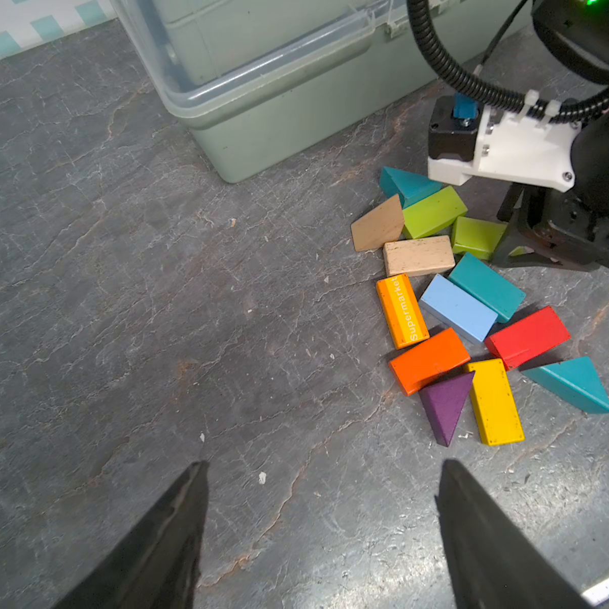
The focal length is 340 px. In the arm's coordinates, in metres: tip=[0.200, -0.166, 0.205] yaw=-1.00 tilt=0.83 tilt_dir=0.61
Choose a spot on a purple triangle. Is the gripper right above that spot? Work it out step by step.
Purple triangle: at (442, 396)
Going straight down, the gripper lands at: (329, 451)
Error right in the picture ≈ 0.087 m
Error up in the picture ≈ 0.037 m
Picture right, in the arm's axes = (cos(yaw), sin(yaw)) = (cos(-1.00), sin(-1.00)) = (0.540, -0.841)
Picture up, in the arm's axes = (-sin(yaw), cos(yaw)) = (0.841, 0.540)
Move = error right × picture right + error up × picture up = 0.087 × (0.540, -0.841) + 0.037 × (0.841, 0.540) = (0.078, -0.053) m
Target = tip + move = (0.200, -0.166) + (0.078, -0.053) = (0.278, -0.219) m
Distance to move = √(0.078² + (-0.053)²) = 0.094 m
Lined up (within 0.02 m)? 0.094 ≥ 0.02, so no
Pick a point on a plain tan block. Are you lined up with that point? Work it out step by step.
Plain tan block: at (418, 257)
Going straight down, the gripper lands at: (329, 451)
Error right in the picture ≈ 0.083 m
Error up in the picture ≈ 0.153 m
Picture right, in the arm's axes = (cos(yaw), sin(yaw)) = (cos(-1.00), sin(-1.00)) = (0.540, -0.841)
Picture up, in the arm's axes = (-sin(yaw), cos(yaw)) = (0.841, 0.540)
Move = error right × picture right + error up × picture up = 0.083 × (0.540, -0.841) + 0.153 × (0.841, 0.540) = (0.173, 0.013) m
Target = tip + move = (0.200, -0.166) + (0.173, 0.013) = (0.373, -0.153) m
Distance to move = √(0.173² + 0.013²) = 0.173 m
Lined up (within 0.02 m)? 0.173 ≥ 0.02, so no
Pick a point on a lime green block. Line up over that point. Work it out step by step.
Lime green block: at (432, 214)
Going straight down, the gripper lands at: (329, 451)
Error right in the picture ≈ 0.099 m
Error up in the picture ≈ 0.193 m
Picture right, in the arm's axes = (cos(yaw), sin(yaw)) = (cos(-1.00), sin(-1.00)) = (0.540, -0.841)
Picture up, in the arm's axes = (-sin(yaw), cos(yaw)) = (0.841, 0.540)
Move = error right × picture right + error up × picture up = 0.099 × (0.540, -0.841) + 0.193 × (0.841, 0.540) = (0.216, 0.021) m
Target = tip + move = (0.200, -0.166) + (0.216, 0.021) = (0.416, -0.145) m
Distance to move = √(0.216² + 0.021²) = 0.217 m
Lined up to begin with (within 0.02 m)? 0.217 ≥ 0.02, so no
